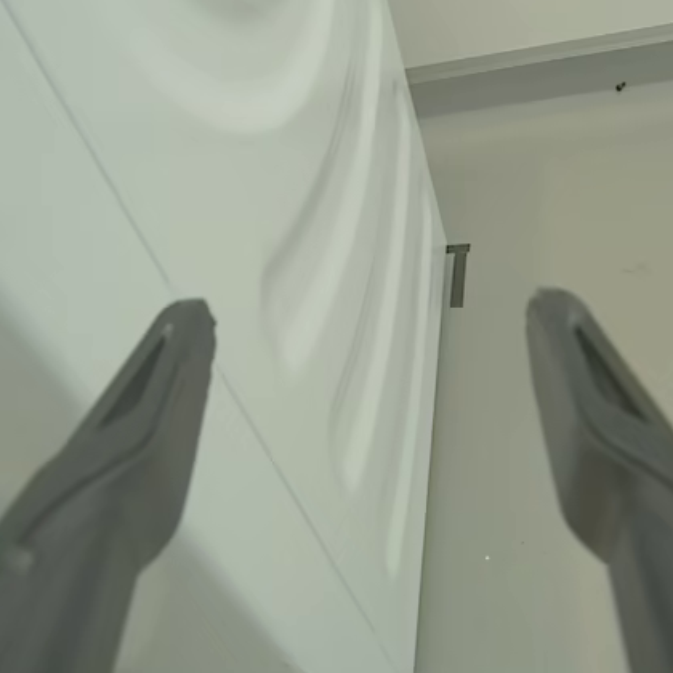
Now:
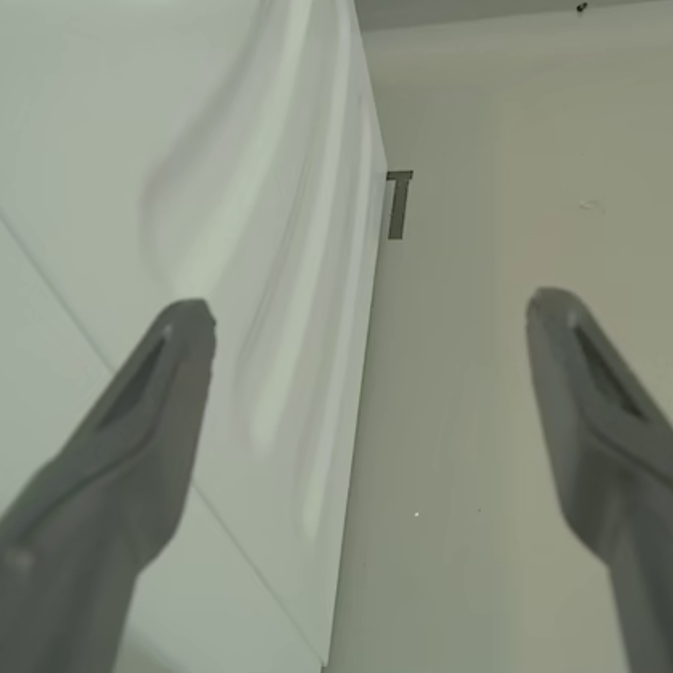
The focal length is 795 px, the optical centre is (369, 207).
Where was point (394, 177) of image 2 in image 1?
[453, 249]
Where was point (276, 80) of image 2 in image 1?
[352, 176]
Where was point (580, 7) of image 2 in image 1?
[620, 86]
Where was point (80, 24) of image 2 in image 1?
[219, 154]
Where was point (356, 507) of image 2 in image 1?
[432, 552]
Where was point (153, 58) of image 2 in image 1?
[265, 171]
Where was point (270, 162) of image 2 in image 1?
[349, 245]
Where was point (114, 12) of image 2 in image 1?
[239, 140]
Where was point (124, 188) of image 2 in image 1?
[249, 272]
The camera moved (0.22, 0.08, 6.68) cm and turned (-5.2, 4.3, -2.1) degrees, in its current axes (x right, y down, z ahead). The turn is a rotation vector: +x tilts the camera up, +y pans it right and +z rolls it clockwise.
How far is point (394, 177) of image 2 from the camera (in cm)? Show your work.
Same point in image 1: (453, 249)
Lens distortion: small
With the camera's turn undone = (453, 249) rotated by (5.2, -4.3, 2.1) degrees = (393, 179)
Parallax in y = 179 - 177 = 2 px, too small to triangulate
Depth ≈ 66.8 cm
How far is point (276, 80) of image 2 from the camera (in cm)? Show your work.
Same point in image 1: (352, 176)
Lens distortion: small
With the camera's turn undone = (352, 176) rotated by (5.2, -4.3, 2.1) degrees = (294, 101)
Parallax in y = 101 - 80 = 21 px
Pixels from centre = 101 - 207 = -106 px
Depth = (focal length × move down - pixels from centre × move ahead) / parallax = (795 × 0.08 - (-106) × 6.68) / 21 = (63.6 - (-708.08)) / 21 = 771.68 / 21 = 36.7 cm
